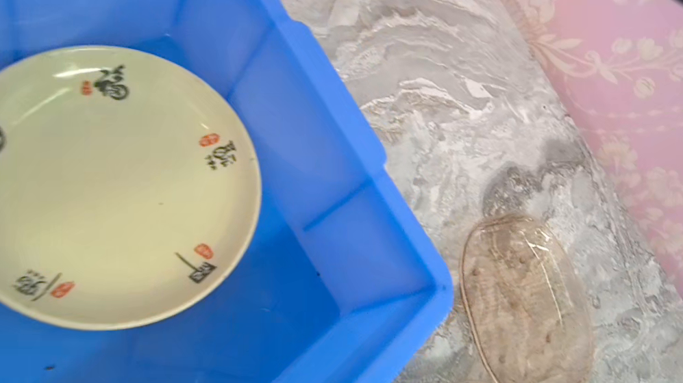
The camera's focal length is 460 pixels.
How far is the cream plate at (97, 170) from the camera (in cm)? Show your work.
Physical size ~ 14.7 cm
Edges: (97, 46), (97, 329)
Size in pixels = 329 - 46 = 283 px
Distance from the camera = focal length * physical size / size in pixels = 460 * 14.7 / 283 = 23.9 cm
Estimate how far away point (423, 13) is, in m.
0.485
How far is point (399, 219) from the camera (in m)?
0.239
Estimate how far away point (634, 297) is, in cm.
49.9
